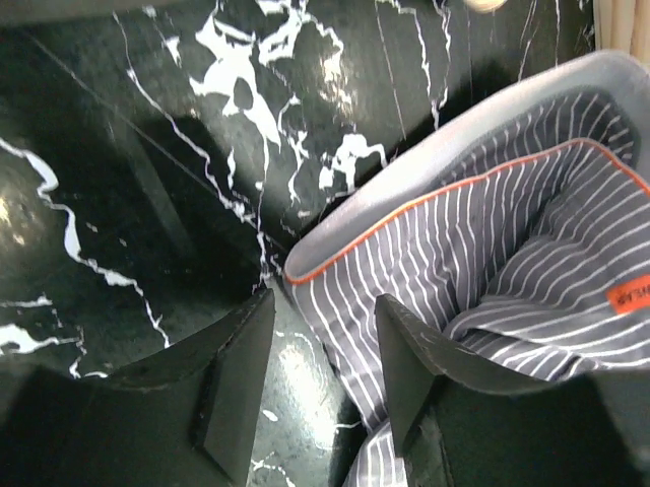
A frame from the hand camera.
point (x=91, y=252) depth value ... 4.5 inches.
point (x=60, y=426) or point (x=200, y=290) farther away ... Point (x=200, y=290).
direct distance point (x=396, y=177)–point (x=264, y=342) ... 3.2 inches.
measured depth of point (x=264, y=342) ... 5.4 inches.
